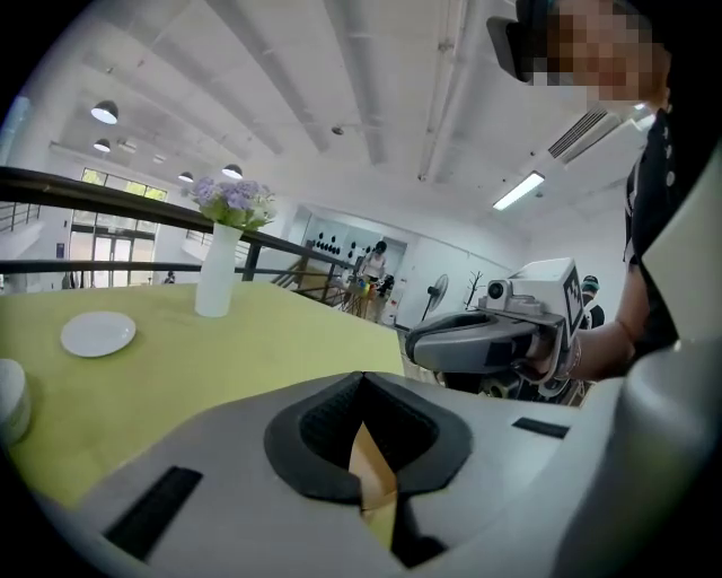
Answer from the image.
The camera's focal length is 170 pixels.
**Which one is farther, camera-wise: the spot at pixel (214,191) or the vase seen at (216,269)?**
The vase seen at (216,269) is further.

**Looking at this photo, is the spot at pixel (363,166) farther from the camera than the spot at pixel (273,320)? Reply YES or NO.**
YES

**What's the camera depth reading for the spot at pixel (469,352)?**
The depth is 10.2 cm.

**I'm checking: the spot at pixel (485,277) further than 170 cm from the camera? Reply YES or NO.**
YES

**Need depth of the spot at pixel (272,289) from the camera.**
That's 78.8 cm.

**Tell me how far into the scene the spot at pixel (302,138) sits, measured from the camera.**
It's roughly 313.3 cm from the lens.

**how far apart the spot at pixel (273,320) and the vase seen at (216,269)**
roughly 22.1 cm

